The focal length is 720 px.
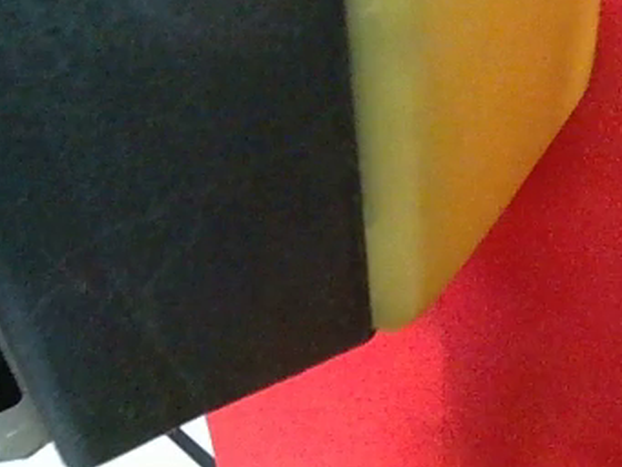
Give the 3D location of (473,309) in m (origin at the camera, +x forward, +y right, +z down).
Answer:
(0.094, 0.021, 0.010)

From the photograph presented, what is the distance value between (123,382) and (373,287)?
0.02 m

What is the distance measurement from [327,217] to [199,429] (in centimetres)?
8.4

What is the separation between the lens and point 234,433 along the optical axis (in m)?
0.12

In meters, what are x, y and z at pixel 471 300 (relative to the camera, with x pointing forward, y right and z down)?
(0.094, 0.021, 0.009)

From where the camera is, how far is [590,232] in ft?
0.28

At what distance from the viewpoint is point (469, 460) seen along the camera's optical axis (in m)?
0.10

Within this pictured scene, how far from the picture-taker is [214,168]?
5.4cm

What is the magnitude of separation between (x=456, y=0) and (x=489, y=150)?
0.052 ft

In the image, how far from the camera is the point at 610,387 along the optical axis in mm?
83

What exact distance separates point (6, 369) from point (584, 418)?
2.58 inches

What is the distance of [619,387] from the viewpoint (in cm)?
8.2

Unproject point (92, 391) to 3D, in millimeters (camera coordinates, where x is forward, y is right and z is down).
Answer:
(63, -20, 14)

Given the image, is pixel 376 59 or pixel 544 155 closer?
pixel 376 59

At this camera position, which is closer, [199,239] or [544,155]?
[199,239]

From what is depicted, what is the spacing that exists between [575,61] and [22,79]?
0.06 meters

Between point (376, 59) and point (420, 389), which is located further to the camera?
point (420, 389)

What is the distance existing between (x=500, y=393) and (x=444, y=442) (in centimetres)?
1.1

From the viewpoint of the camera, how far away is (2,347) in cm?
6.7

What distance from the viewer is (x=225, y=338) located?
0.208ft

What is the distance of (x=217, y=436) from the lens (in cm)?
12.6
